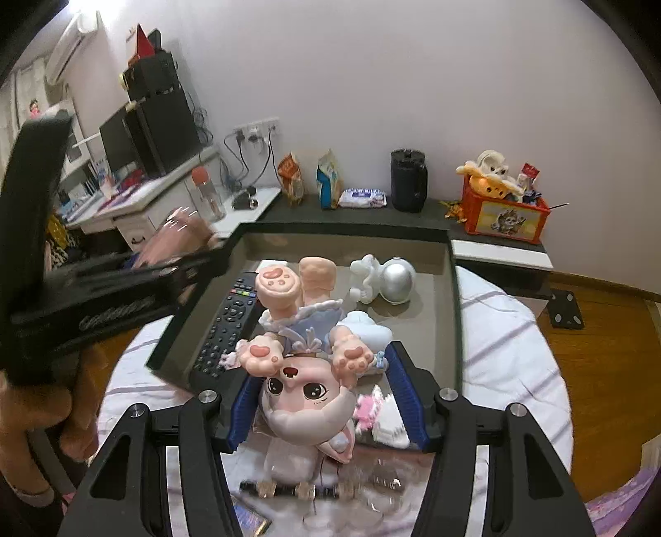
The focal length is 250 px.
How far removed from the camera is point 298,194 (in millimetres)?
1083

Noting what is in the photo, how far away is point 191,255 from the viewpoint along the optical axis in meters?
0.13

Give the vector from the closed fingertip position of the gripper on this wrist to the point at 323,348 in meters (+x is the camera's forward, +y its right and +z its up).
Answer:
(-0.034, -0.002, 0.012)

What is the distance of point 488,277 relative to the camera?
0.77 meters

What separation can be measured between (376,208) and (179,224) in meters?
0.93

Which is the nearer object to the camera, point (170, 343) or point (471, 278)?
point (170, 343)

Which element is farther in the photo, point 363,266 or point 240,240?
point 240,240

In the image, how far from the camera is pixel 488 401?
18.0cm

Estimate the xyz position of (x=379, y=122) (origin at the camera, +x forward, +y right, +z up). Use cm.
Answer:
(83.1, 20.8, 62.0)

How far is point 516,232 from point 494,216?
0.12 metres

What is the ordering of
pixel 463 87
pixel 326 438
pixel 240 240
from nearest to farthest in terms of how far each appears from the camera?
pixel 326 438, pixel 240 240, pixel 463 87

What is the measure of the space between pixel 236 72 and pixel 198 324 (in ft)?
3.61

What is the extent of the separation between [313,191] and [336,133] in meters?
0.31

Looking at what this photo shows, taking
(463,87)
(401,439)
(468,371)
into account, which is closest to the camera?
(401,439)

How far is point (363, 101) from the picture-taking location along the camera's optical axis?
784 millimetres

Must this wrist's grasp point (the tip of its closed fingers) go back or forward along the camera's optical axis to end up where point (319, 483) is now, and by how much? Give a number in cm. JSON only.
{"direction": "forward", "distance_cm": 3.3}

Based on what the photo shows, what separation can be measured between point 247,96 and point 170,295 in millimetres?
1148

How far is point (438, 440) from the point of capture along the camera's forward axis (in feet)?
0.19

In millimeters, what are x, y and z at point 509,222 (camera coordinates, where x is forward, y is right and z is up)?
(716, 652, 216)

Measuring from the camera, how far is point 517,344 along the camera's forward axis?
20.8 centimetres

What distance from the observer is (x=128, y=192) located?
0.86 m

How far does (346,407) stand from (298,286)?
49 mm

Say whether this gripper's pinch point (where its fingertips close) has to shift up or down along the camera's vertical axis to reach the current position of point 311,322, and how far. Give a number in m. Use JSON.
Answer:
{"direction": "up", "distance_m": 0.022}

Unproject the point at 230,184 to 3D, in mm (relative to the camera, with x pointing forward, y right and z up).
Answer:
(1184, -491, 512)

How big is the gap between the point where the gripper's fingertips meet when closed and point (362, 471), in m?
0.11

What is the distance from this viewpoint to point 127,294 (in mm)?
75

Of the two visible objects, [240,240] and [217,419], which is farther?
[240,240]
